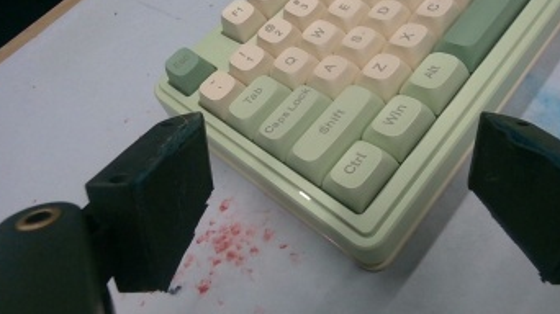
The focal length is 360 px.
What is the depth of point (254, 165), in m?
0.140
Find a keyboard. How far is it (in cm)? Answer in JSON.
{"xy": [349, 69], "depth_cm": 14.4}
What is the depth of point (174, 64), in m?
0.166
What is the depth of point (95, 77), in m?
0.258
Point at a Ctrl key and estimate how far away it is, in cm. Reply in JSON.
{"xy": [357, 177], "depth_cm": 11.8}
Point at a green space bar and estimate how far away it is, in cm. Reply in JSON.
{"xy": [474, 35], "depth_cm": 13.5}
